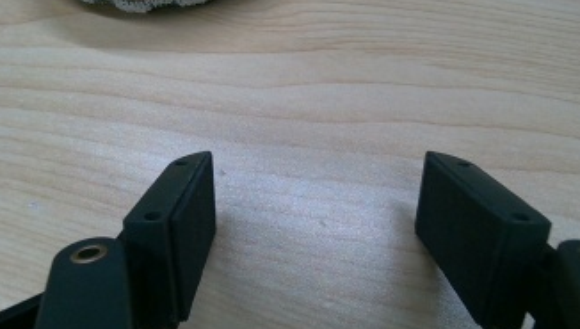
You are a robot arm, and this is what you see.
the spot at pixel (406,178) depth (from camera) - 0.117 m
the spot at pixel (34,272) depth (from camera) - 0.102 m
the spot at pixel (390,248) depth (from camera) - 0.106 m
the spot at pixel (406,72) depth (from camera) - 0.138 m
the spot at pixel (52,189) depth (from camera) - 0.114 m
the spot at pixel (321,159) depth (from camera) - 0.120 m
